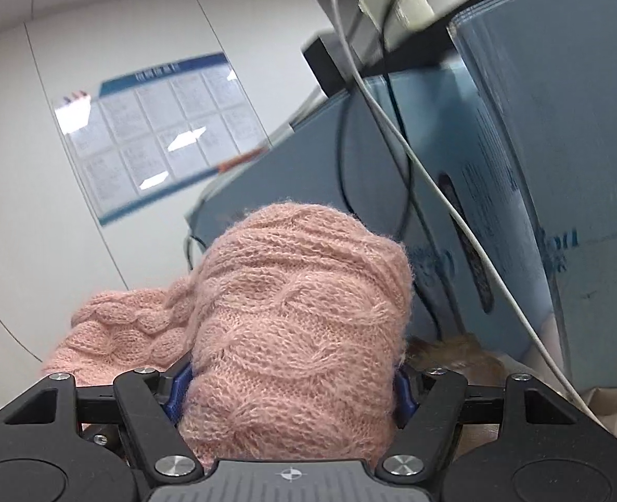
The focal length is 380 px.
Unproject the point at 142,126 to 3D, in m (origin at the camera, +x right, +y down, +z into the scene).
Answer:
(-0.927, -0.708, 1.975)

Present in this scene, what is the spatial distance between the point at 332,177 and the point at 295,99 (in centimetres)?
253.2

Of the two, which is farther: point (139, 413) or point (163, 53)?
point (163, 53)

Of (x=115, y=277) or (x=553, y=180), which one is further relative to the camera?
(x=115, y=277)

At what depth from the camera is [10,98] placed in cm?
153.0

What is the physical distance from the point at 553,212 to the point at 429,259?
4.04 inches

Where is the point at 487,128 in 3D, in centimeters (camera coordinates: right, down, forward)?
(16.3, -11.1, 31.3)

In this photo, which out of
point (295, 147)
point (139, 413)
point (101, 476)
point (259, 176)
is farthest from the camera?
point (259, 176)

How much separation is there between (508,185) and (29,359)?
1992 millimetres

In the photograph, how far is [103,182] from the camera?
5.967 ft

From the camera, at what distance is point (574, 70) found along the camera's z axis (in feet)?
0.474

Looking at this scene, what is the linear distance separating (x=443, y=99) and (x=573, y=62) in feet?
0.481

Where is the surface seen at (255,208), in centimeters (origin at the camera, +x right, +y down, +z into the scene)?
(-6.0, -4.8, 43.3)

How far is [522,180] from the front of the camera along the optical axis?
0.189m

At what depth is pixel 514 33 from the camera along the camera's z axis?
156 millimetres

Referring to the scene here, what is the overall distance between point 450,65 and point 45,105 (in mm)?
2153

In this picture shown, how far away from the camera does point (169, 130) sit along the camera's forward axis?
2.067 meters

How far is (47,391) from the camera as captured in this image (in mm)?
73

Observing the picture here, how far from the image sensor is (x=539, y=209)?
187 mm

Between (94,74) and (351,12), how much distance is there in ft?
7.830

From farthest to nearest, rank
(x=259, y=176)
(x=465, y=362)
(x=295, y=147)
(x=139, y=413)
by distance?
(x=259, y=176)
(x=295, y=147)
(x=465, y=362)
(x=139, y=413)

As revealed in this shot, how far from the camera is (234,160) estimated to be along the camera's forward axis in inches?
89.99

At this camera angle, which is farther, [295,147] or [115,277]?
[115,277]
